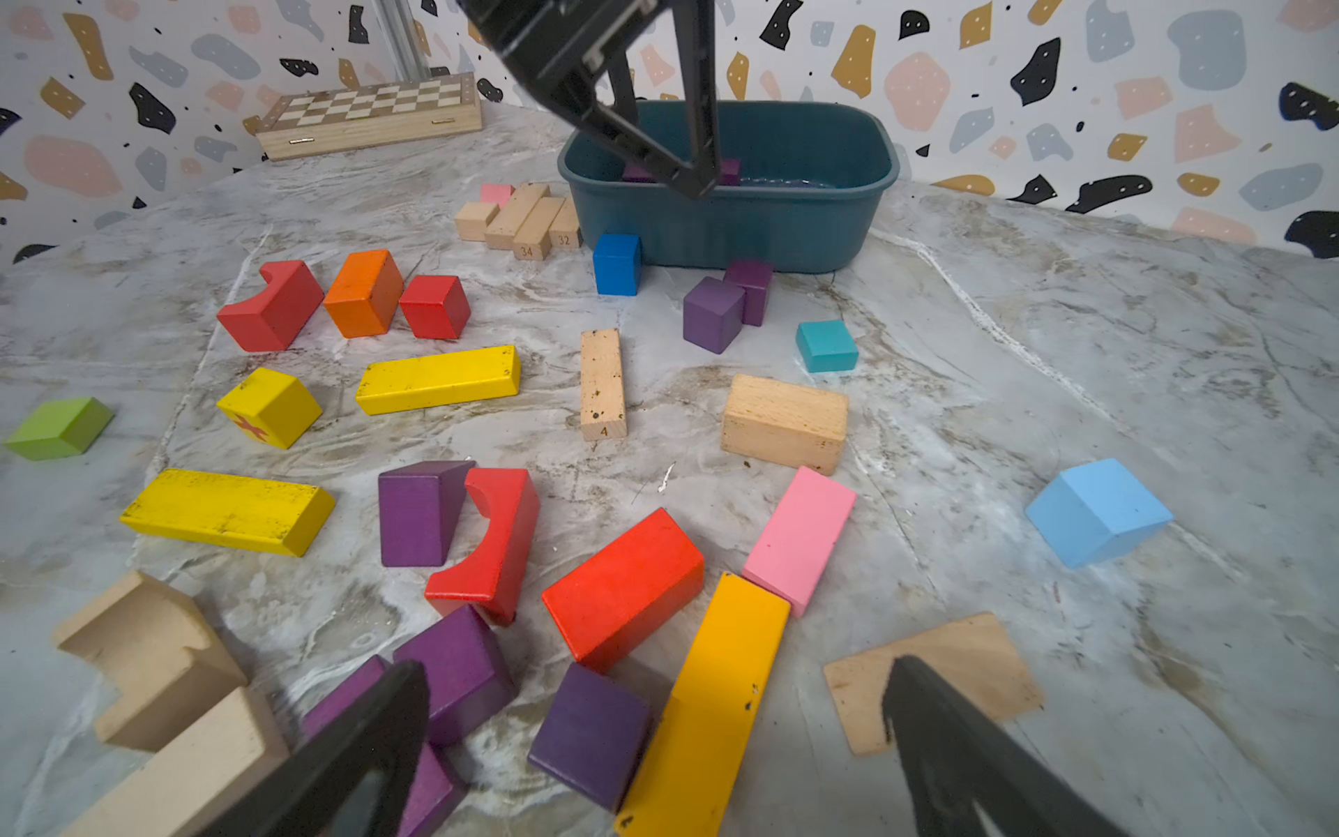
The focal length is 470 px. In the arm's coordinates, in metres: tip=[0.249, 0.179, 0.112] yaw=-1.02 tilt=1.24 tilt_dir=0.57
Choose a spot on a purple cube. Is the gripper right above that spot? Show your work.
Purple cube: at (588, 745)
Going straight down, the gripper lands at: (675, 770)
Gap right in the picture: about -0.027 m
Gap up in the picture: about 0.004 m
Picture right, in the arm's axes = (cos(yaw), sin(yaw)) = (cos(-1.02), sin(-1.02)) = (0.523, -0.852)
Picture up, in the arm's axes = (-sin(yaw), cos(yaw)) = (0.852, 0.523)
Move = gap right * picture right + gap up * picture up = -0.027 * (0.523, -0.852) + 0.004 * (0.852, 0.523) = (-0.011, 0.025) m
Goal = tip + move = (0.249, 0.179) + (-0.011, 0.025) = (0.238, 0.204) m
Distance to move = sqrt((-0.011)^2 + 0.025^2) = 0.027 m
Lined up (within 0.02 m)? 0.027 >= 0.02, so no
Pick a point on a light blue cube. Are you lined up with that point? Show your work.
Light blue cube: at (1095, 513)
Going straight down, the gripper lands at: (675, 770)
Gap right in the picture: about 0.172 m
Gap up in the picture: about 0.079 m
Picture right, in the arm's axes = (cos(yaw), sin(yaw)) = (cos(-1.02), sin(-1.02)) = (0.523, -0.852)
Picture up, in the arm's axes = (-sin(yaw), cos(yaw)) = (0.852, 0.523)
Move = gap right * picture right + gap up * picture up = 0.172 * (0.523, -0.852) + 0.079 * (0.852, 0.523) = (0.157, -0.105) m
Goal = tip + move = (0.249, 0.179) + (0.157, -0.105) = (0.406, 0.074) m
Distance to move = sqrt(0.157^2 + (-0.105)^2) = 0.189 m
Lined up (within 0.02 m)? 0.189 >= 0.02, so no
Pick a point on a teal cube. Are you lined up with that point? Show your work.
Teal cube: at (825, 341)
Going straight down, the gripper lands at: (675, 770)
Gap right in the picture: about 0.094 m
Gap up in the picture: about 0.202 m
Picture right, in the arm's axes = (cos(yaw), sin(yaw)) = (cos(-1.02), sin(-1.02)) = (0.523, -0.852)
Picture up, in the arm's axes = (-sin(yaw), cos(yaw)) = (0.852, 0.523)
Move = gap right * picture right + gap up * picture up = 0.094 * (0.523, -0.852) + 0.202 * (0.852, 0.523) = (0.221, 0.026) m
Goal = tip + move = (0.249, 0.179) + (0.221, 0.026) = (0.470, 0.205) m
Distance to move = sqrt(0.221^2 + 0.026^2) = 0.223 m
Lined up (within 0.02 m)? 0.223 >= 0.02, so no
